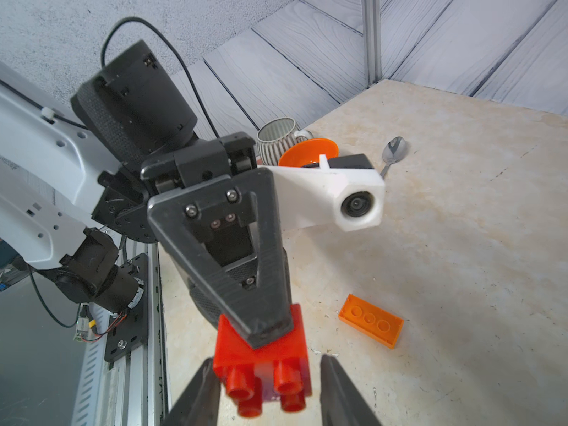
**Please say distance from gripper finger tip until the red brick at (261, 353).
(a) 3 centimeters
(b) 9 centimeters
(c) 5 centimeters
(d) 2 centimeters**
(d) 2 centimeters

